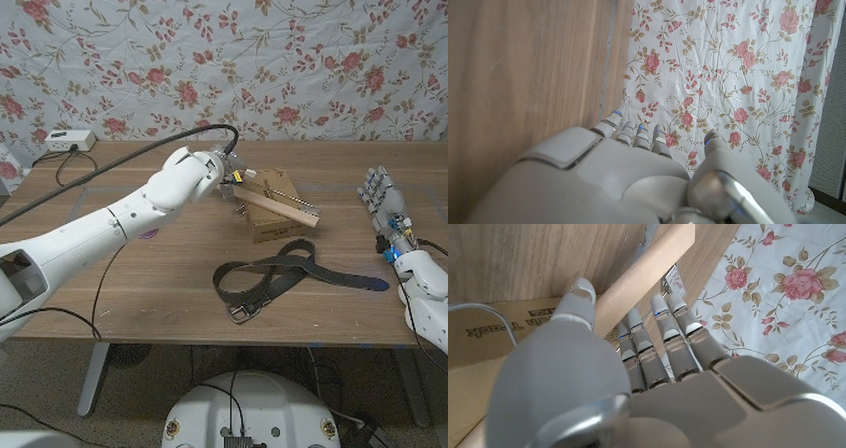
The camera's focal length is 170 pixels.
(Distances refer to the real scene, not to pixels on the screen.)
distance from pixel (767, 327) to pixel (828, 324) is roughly 9 cm
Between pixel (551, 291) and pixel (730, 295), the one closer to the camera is pixel (551, 291).
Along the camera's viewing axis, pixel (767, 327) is 39 cm out.
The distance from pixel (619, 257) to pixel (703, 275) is 26 cm.
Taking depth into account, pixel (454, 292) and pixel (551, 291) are 7 cm apart.
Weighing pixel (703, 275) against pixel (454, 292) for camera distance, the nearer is pixel (454, 292).
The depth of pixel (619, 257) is 23 cm.
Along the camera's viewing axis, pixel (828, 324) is 33 cm out.
